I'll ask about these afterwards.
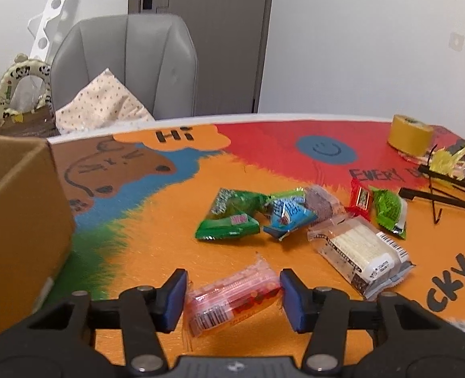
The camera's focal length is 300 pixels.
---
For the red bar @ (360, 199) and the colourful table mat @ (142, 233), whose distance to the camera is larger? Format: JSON {"estimate": "red bar"}
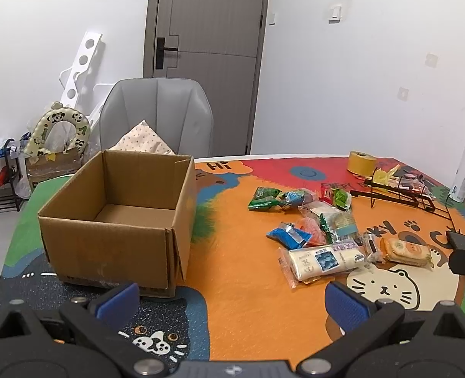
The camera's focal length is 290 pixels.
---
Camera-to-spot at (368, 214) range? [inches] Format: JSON {"estimate_in": 21.1}
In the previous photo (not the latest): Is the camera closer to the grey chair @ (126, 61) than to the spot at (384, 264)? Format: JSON {"estimate": false}
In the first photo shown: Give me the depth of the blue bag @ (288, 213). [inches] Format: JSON {"estimate_in": 9.6}
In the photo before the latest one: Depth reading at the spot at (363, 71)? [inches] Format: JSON {"estimate_in": 40.8}
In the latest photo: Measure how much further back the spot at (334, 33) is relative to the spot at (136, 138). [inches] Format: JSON {"estimate_in": 7.8}
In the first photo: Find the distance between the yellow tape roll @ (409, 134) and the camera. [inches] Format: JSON {"estimate_in": 17.1}
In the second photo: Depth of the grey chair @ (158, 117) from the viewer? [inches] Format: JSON {"estimate_in": 45.7}
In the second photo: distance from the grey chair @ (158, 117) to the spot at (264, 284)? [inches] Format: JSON {"estimate_in": 38.9}
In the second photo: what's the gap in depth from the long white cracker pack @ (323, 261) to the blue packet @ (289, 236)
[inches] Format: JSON {"estimate_in": 2.1}
